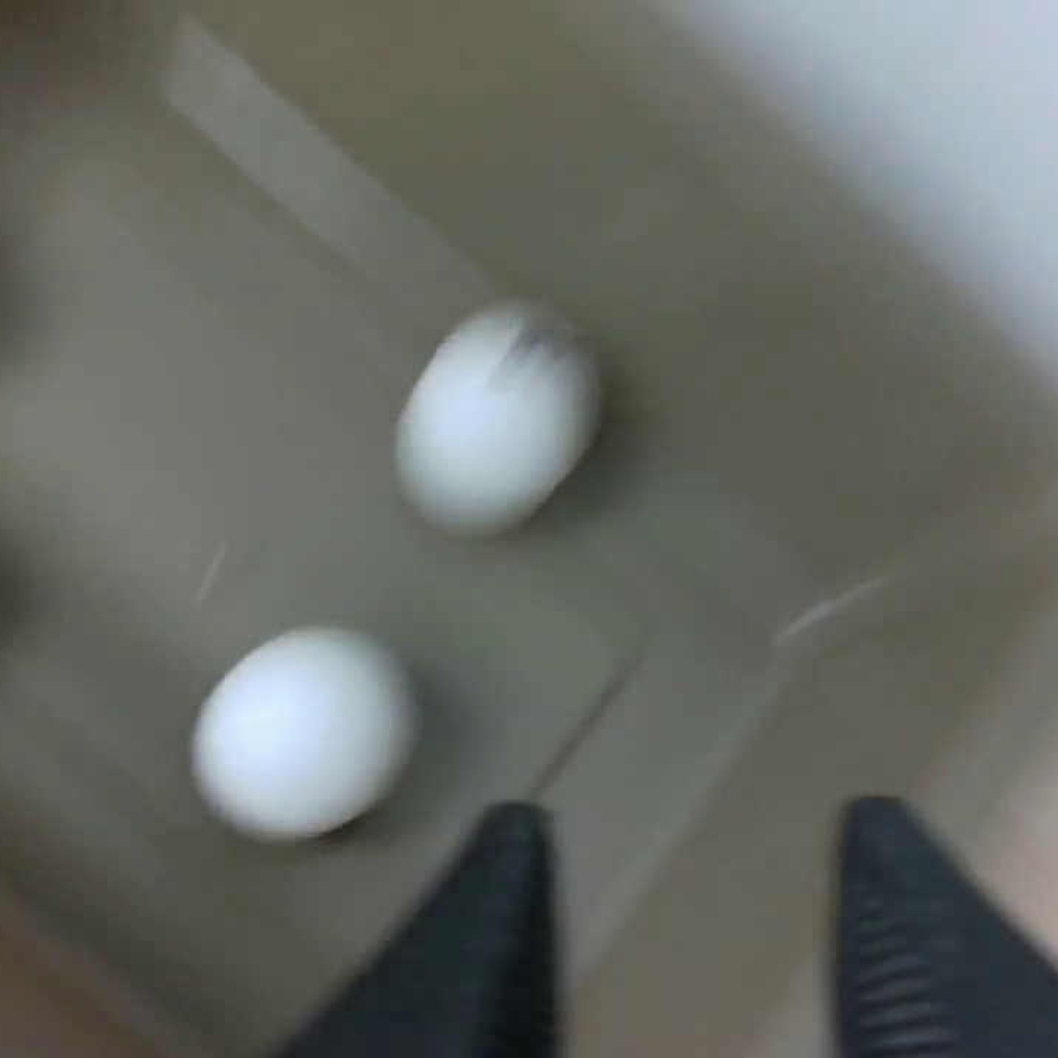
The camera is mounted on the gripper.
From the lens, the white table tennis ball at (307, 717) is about 266 mm away.
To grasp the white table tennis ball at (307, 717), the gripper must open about 49 mm.
